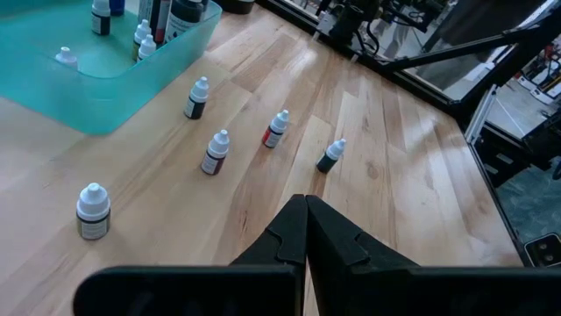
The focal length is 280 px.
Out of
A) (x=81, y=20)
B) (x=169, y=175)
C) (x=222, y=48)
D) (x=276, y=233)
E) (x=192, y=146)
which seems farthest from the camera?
(x=222, y=48)

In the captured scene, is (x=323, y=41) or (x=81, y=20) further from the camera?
(x=323, y=41)

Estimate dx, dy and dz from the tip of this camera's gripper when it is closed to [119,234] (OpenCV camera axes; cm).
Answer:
(-12.8, 3.4, 9.4)

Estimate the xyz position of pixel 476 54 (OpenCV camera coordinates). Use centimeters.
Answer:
(48.7, -26.7, 70.7)

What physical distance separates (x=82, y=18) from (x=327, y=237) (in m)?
0.439

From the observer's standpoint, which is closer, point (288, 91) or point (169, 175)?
point (169, 175)

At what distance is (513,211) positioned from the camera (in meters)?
0.574

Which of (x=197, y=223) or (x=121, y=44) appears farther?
(x=121, y=44)

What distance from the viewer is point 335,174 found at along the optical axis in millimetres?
362

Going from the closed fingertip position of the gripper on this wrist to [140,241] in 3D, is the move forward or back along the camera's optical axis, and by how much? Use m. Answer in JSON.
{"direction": "forward", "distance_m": 0.097}

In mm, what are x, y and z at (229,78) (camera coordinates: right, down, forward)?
(-77, -118, 408)

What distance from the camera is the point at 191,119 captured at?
317 mm

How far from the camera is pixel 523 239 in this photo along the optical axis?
0.478 m

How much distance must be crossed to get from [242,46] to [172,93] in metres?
0.213

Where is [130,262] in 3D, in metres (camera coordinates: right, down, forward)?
(-0.105, 0.070, 0.194)

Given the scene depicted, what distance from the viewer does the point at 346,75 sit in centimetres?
61.8

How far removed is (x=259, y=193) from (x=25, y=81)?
0.210 m

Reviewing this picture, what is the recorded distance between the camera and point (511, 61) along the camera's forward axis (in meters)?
0.640

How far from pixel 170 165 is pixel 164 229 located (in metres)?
0.067

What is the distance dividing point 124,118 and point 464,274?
11.69 inches

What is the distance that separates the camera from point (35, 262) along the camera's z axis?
0.172 meters

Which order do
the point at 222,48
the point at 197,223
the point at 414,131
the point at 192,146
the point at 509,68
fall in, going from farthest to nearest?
the point at 509,68 → the point at 414,131 → the point at 222,48 → the point at 192,146 → the point at 197,223

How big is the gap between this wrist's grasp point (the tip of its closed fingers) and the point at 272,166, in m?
0.213

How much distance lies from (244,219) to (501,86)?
0.752m

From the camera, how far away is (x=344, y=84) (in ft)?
1.884

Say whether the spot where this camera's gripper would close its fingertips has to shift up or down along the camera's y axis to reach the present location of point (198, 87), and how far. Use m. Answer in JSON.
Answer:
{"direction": "up", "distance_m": 0.095}

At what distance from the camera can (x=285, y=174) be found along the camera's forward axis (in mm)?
322
